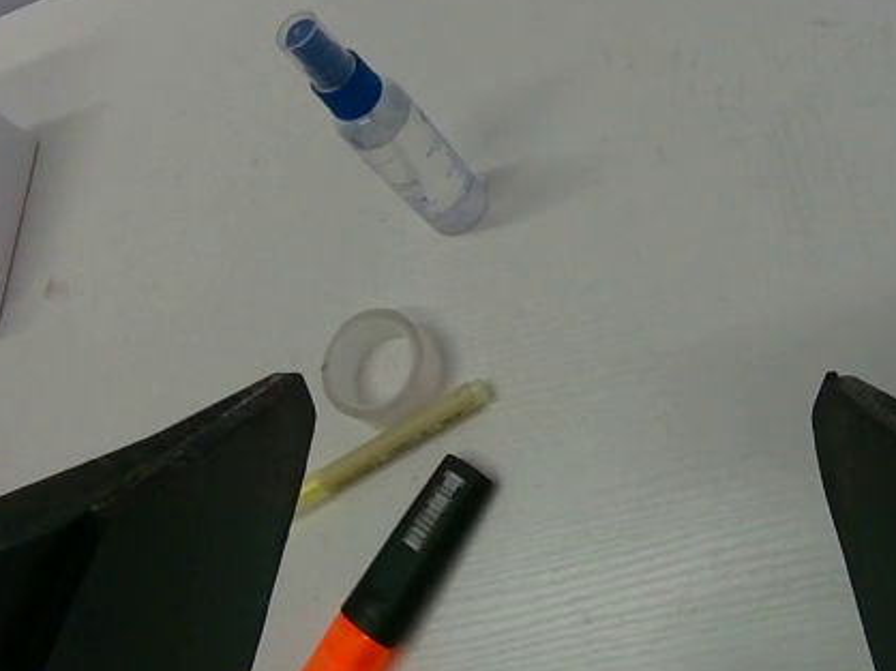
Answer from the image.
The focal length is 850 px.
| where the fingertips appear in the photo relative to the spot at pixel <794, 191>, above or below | below |
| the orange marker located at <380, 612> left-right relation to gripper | left |
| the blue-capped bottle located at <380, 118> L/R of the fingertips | left |
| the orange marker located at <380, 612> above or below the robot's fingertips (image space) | below |
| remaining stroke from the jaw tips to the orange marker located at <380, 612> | 3 cm |
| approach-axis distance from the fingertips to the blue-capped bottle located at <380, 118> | 18 cm |
